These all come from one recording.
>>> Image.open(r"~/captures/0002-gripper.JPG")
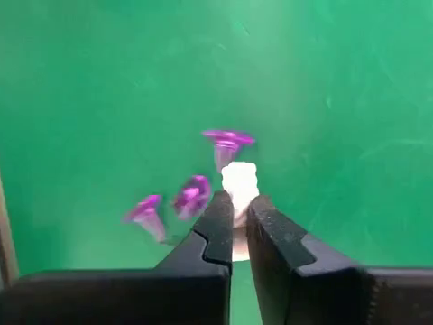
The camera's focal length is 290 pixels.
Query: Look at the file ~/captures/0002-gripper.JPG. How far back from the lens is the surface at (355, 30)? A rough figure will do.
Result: Approx. 12 cm
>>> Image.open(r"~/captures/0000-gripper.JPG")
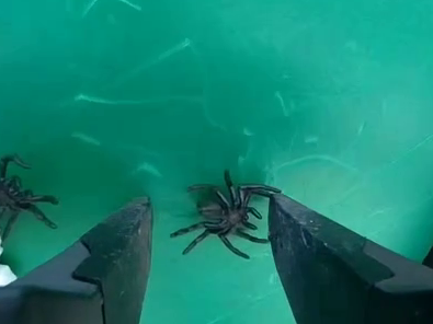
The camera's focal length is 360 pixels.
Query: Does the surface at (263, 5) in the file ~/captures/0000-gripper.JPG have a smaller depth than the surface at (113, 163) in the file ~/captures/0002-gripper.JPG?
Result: Yes
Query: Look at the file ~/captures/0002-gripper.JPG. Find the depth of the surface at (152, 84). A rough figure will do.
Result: Approx. 15 cm
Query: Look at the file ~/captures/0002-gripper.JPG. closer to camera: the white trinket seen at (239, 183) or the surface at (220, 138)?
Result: The white trinket seen at (239, 183)
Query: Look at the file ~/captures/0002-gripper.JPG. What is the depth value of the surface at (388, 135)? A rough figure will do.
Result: Approx. 12 cm
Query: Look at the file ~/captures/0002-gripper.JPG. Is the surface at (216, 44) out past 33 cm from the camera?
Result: No
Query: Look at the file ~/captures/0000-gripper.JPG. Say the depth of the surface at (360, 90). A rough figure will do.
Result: Approx. 11 cm
